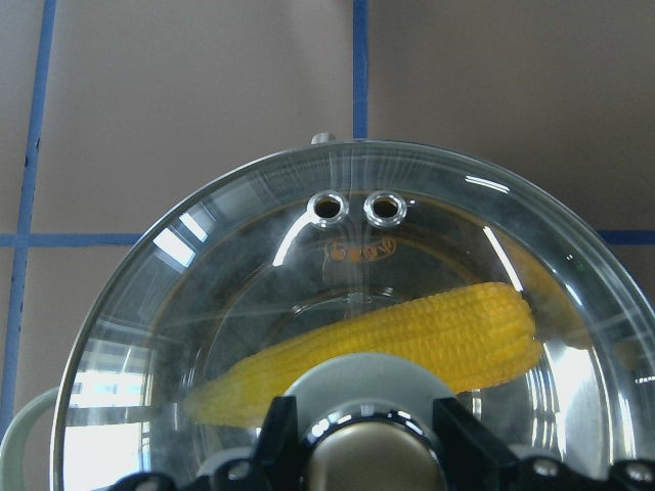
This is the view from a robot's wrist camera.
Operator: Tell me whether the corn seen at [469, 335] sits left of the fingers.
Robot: No.
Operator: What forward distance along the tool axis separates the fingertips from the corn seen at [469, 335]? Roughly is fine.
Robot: About 6 cm, forward only.
